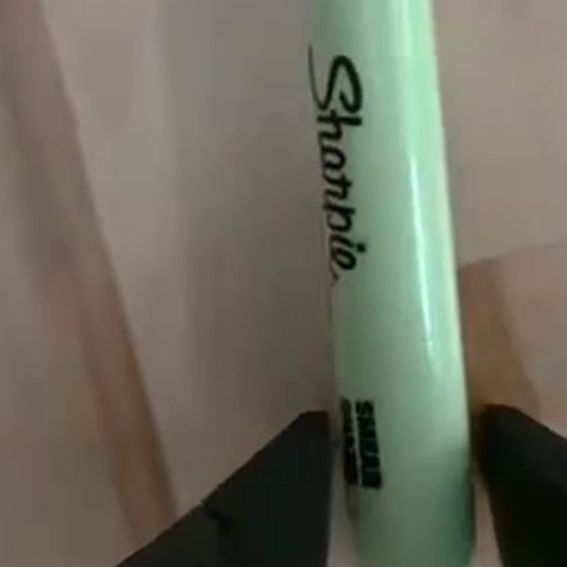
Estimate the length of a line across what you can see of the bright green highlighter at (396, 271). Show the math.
Actual size ≈ 1.3 cm
Edge pixels: (332, 277), (454, 267)
Size in pixels = √((454 − 332)² + (277 − 267)²) = 122 px
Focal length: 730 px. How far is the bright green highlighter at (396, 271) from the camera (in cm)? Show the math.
Distance from the camera = focal length × actual size / size in pixels = 730 × 1.3 / 122 = 7.8 cm
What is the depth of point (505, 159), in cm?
8.2
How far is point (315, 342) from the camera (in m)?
0.086
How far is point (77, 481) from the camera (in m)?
0.088
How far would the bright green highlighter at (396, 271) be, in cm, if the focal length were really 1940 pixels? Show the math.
Distance from the camera = focal length × actual size / size in pixels = 1940 × 1.3 / 122 = 20.7 cm
